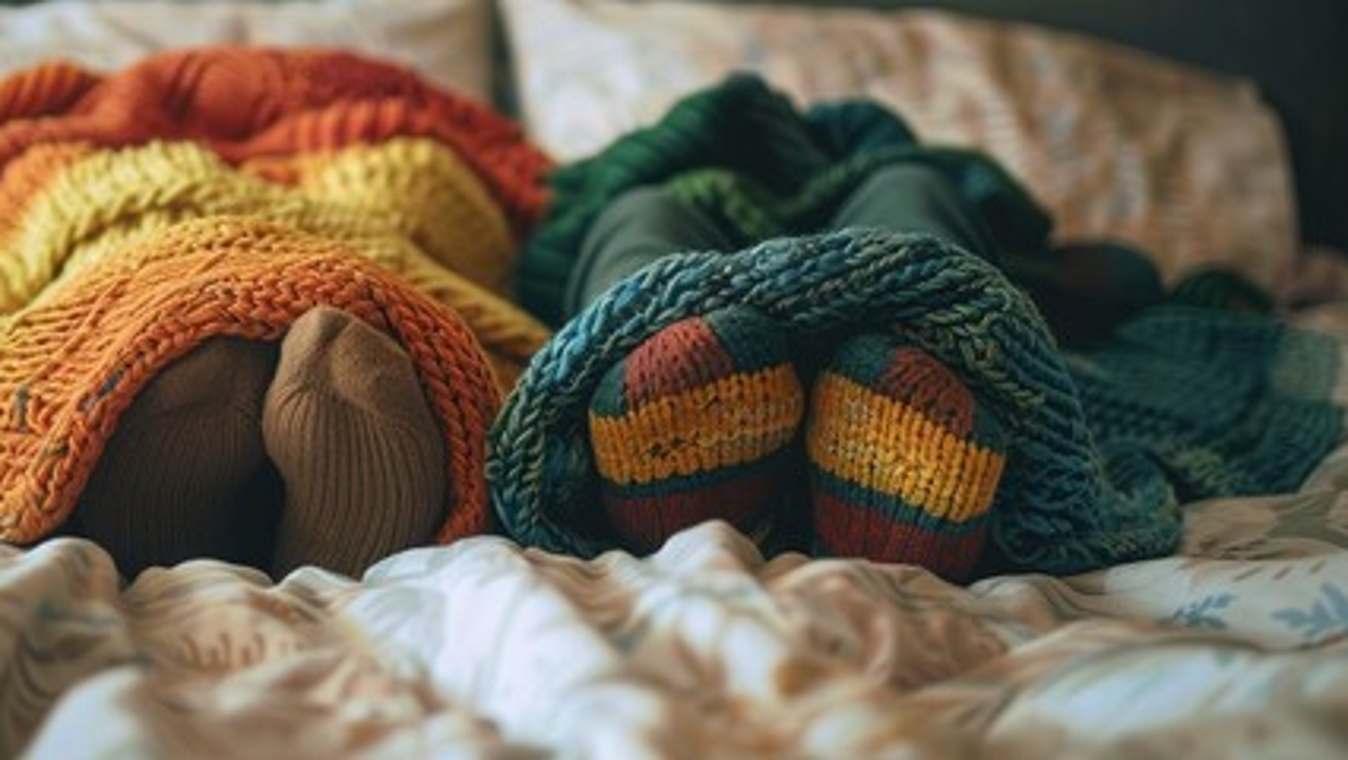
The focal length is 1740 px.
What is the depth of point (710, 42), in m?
1.63
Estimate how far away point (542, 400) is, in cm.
82.8
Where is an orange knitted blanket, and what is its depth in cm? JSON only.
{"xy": [147, 99], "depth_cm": 121.6}
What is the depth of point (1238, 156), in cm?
164.1
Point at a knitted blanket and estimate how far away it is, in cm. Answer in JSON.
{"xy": [1001, 346], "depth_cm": 81.0}
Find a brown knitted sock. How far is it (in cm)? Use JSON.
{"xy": [352, 448], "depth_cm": 80.5}
